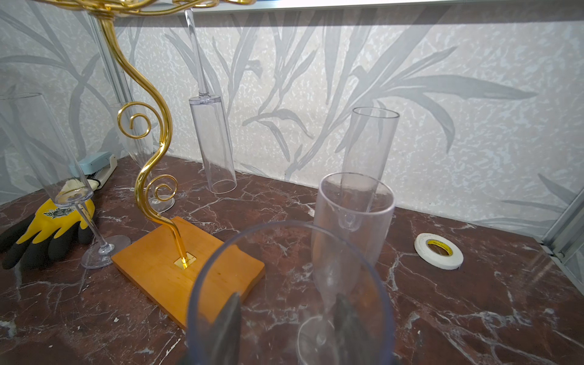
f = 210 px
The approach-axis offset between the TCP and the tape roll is 0.199 meters.
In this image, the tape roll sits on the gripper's right.
